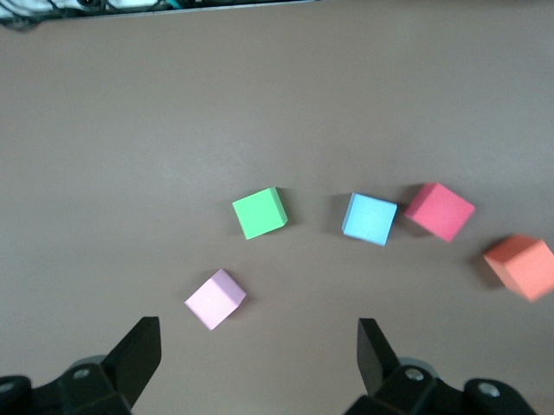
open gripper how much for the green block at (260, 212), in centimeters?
6.9 cm

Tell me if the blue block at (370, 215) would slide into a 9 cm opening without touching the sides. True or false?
true

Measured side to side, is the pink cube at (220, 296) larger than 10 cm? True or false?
false

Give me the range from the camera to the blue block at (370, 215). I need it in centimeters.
47.9 cm

